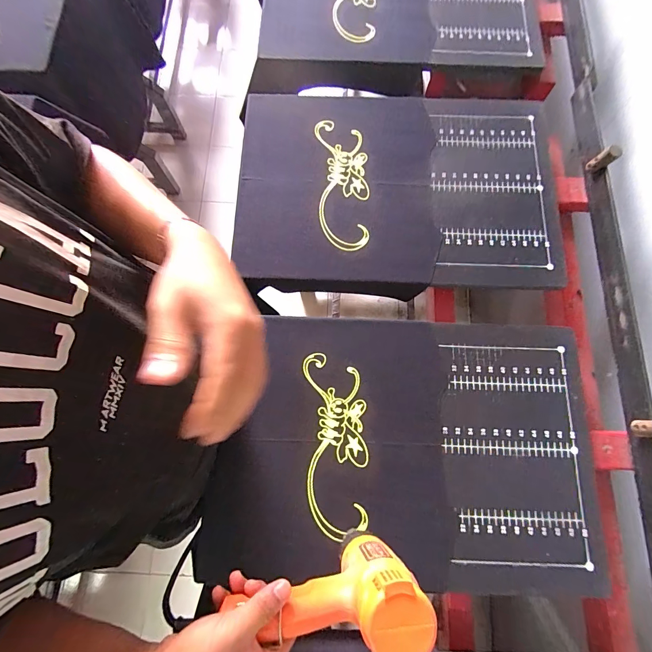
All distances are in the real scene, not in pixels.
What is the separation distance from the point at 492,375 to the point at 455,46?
28.84 inches

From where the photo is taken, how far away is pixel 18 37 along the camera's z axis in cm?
80.2

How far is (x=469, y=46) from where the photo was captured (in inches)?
29.76

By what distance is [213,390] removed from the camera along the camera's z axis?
22.4cm

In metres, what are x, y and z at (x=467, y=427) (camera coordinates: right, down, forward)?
(0.225, 0.162, 0.544)

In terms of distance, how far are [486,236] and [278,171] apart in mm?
420

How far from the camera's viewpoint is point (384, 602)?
285mm

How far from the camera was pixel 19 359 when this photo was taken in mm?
209

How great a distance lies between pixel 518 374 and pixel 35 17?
1315 millimetres

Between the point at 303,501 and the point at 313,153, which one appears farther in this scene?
the point at 313,153

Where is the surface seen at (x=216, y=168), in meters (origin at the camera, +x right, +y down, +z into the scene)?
(-0.607, -0.872, 1.887)

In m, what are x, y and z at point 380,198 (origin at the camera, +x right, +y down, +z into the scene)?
(0.105, -0.245, 0.655)

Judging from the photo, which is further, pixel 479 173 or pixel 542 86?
pixel 542 86

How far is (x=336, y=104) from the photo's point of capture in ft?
2.303

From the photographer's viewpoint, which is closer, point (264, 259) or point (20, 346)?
point (20, 346)

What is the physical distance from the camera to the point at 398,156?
2.227ft

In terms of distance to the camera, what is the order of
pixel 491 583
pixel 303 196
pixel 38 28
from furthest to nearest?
pixel 38 28
pixel 303 196
pixel 491 583

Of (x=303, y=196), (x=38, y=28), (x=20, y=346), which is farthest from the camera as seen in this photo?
(x=38, y=28)

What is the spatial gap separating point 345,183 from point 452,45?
439 mm

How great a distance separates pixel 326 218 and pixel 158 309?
0.456m

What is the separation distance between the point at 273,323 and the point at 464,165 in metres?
0.480

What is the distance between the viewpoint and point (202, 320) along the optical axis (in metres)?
0.229

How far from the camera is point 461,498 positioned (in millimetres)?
520
